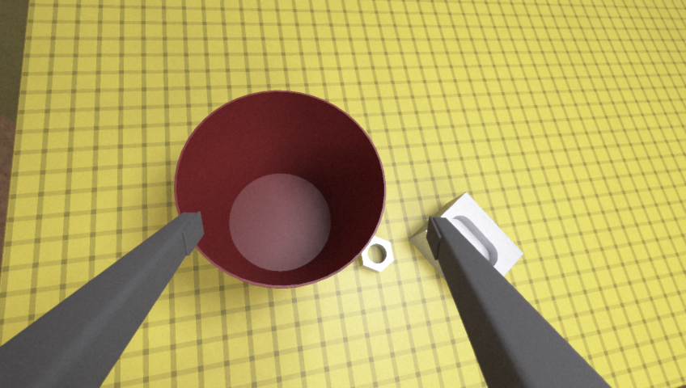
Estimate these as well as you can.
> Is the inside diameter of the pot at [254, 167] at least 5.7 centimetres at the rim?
yes
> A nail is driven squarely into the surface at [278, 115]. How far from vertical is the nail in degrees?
85
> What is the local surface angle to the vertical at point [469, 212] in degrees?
89
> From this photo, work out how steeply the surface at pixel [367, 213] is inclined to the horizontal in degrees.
84
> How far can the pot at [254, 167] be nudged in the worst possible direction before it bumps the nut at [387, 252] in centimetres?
2.1
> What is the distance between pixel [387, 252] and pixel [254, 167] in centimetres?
12.9
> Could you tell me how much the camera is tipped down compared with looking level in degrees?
69
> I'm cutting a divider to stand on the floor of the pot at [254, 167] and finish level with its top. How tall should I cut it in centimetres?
9.8
